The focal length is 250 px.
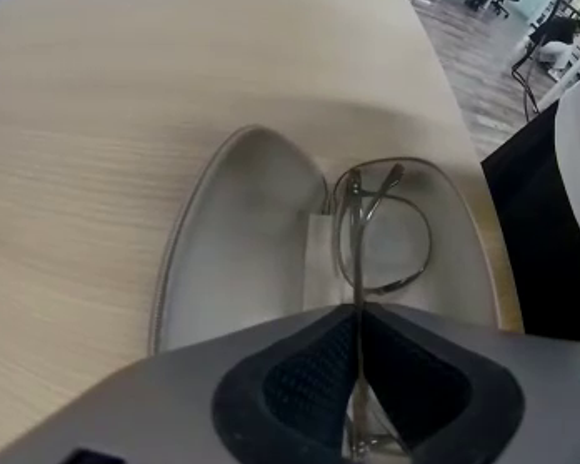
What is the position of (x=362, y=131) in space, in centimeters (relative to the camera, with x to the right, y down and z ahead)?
(6.1, -8.6, 19.6)

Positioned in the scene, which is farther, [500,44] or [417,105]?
[500,44]

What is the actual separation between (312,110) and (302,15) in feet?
0.61

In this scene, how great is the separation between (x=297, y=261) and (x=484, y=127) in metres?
1.83

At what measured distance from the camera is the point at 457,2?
2.11m

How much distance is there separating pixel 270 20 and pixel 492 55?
9.753 feet

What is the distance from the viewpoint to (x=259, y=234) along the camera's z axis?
0.17 m

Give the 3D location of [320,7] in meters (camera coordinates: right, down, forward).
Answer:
(0.028, -0.319, 0.271)

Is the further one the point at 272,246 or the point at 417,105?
the point at 417,105

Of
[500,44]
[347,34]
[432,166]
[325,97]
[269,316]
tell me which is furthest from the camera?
[500,44]

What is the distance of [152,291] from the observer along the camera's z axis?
0.15 metres

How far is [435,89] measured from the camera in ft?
0.75

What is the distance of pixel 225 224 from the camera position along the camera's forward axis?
167mm

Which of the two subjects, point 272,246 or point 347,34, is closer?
point 272,246

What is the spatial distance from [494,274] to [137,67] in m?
0.37

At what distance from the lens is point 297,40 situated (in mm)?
235

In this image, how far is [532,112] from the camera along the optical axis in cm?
139.3

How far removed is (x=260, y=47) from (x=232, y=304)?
0.803 feet

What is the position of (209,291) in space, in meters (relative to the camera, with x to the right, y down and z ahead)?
(-0.048, 0.035, 0.154)

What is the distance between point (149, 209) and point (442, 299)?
0.21 meters

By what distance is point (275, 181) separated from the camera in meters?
0.17

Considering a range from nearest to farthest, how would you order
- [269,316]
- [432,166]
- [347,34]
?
1. [269,316]
2. [432,166]
3. [347,34]

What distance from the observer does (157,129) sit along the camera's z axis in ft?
0.60
